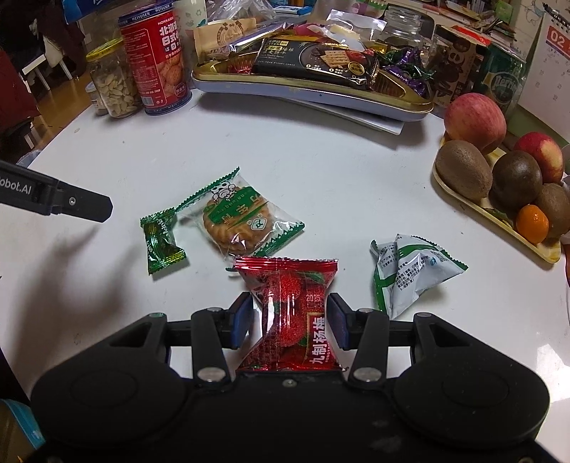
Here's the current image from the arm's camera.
Q1. What's the straight distance from the fruit tray at (499,214) over to the gold snack tray at (392,102) in inches?
A1. 6.3 inches

Q2. From the camera, how far is the fruit tray at (499,214) in inches?
A2. 8.2 inches

Q3. what depth is the white-green packet at (410,272) at
In inches, please.
A3. 6.0 inches

